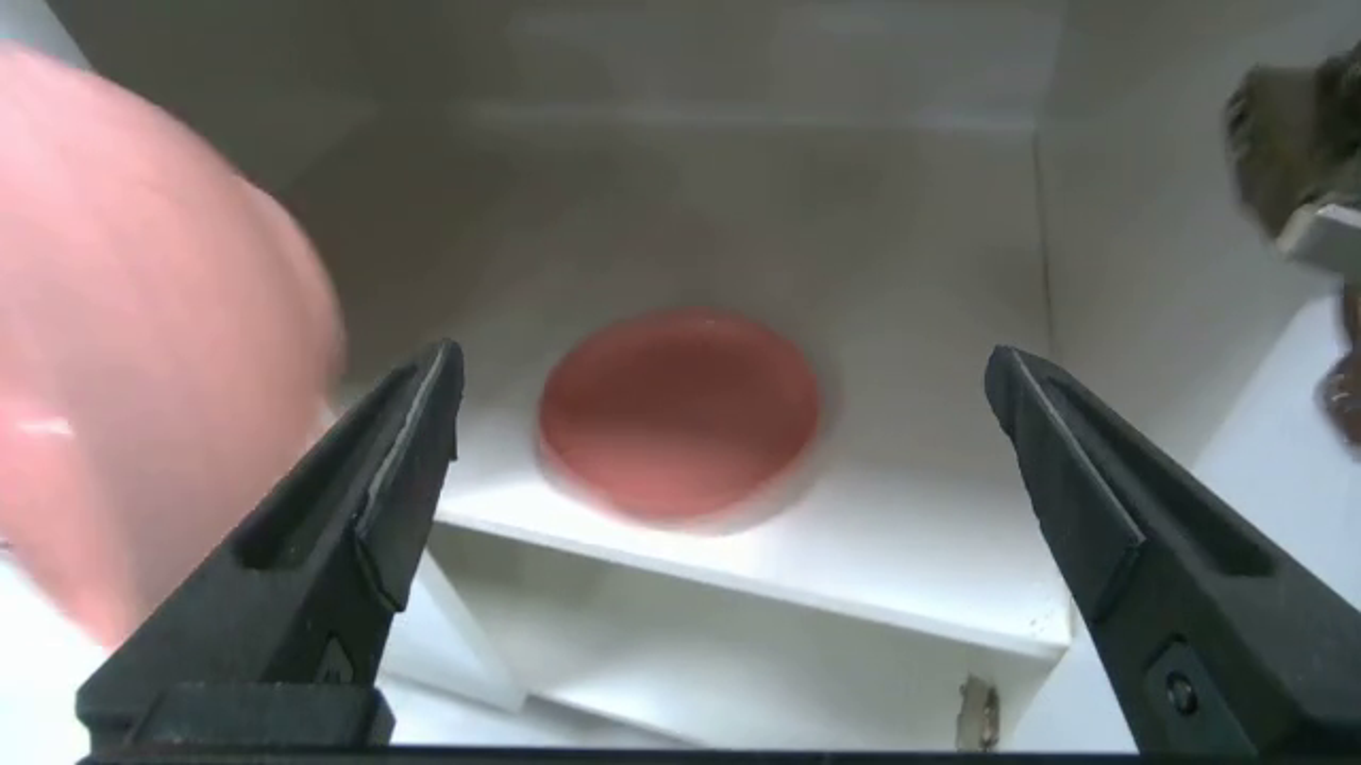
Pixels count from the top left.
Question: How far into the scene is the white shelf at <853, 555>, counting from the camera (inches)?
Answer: 15.3 in

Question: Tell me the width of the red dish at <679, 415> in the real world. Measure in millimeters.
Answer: 180 mm

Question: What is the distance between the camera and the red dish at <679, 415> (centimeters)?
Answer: 44.7 cm

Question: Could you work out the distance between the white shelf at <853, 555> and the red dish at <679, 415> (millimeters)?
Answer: 137 mm

